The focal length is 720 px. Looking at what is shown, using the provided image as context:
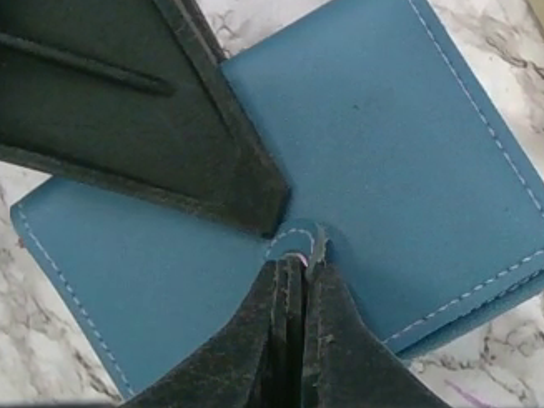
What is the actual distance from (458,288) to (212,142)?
61 mm

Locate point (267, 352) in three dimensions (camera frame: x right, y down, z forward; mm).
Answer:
(0, 19, 96)

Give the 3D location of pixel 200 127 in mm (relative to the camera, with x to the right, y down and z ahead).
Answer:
(-15, -16, 154)

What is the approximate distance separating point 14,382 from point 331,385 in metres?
0.29

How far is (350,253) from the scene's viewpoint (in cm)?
15.6

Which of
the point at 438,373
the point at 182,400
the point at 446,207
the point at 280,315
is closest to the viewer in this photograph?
the point at 182,400

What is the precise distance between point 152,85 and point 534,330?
0.20 meters

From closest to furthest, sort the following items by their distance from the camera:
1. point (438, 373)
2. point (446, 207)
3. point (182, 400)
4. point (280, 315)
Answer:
1. point (182, 400)
2. point (280, 315)
3. point (446, 207)
4. point (438, 373)

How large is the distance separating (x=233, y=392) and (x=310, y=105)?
86 mm

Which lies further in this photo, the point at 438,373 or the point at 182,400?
the point at 438,373

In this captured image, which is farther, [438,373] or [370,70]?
[438,373]

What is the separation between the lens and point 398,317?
154 millimetres

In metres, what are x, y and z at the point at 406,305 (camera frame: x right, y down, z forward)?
(0.029, 0.022, 0.154)

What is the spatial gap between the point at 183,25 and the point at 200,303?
0.197 ft

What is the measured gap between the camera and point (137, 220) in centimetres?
16.3

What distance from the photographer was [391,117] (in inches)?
6.00

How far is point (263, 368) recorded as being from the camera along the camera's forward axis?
9.0 cm

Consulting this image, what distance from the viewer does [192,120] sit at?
154 millimetres

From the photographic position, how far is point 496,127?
0.15m

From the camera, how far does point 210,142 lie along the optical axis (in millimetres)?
154

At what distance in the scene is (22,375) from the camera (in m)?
0.34

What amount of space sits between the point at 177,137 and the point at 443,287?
6.5 centimetres

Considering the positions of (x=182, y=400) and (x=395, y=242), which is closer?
(x=182, y=400)
